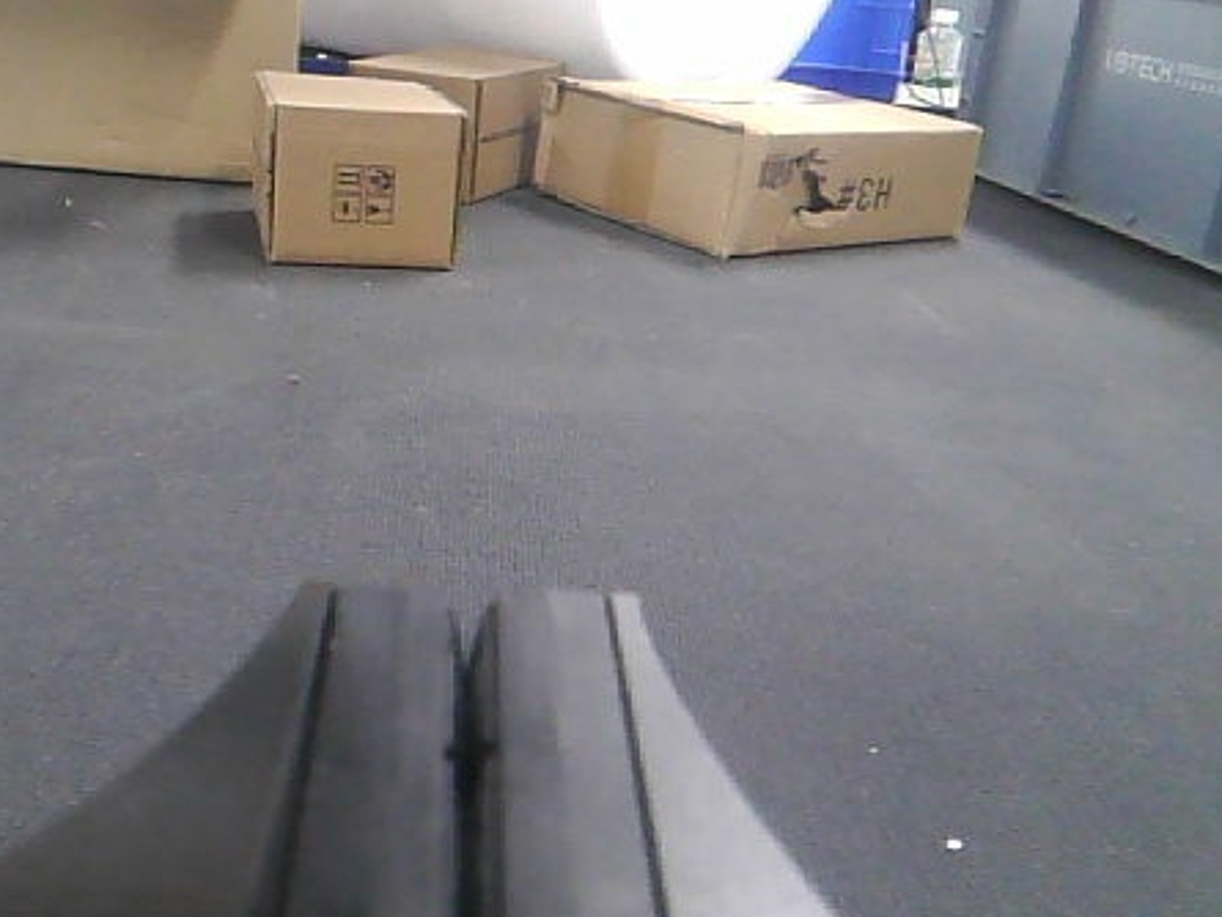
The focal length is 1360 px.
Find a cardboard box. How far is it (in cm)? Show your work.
Pixel: (778, 166)
Edges: (539, 167), (973, 173)
Size in the image = sqrt((973 - 539)^2 + (173 - 167)^2) = 434 px
Actual size ≈ 31.5 cm
Depth = focal length * actual size / size in the image = 1360 * 31.5 / 434 = 98.7 cm
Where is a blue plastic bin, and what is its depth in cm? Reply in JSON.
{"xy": [858, 53], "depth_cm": 149.3}
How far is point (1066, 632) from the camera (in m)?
0.454
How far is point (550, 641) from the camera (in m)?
0.106
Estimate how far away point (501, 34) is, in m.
1.117
